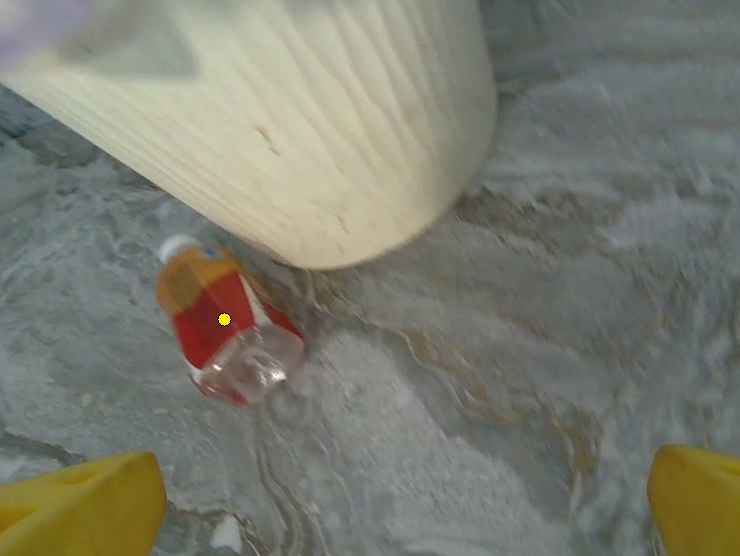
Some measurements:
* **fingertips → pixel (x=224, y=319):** 20.1 centimeters
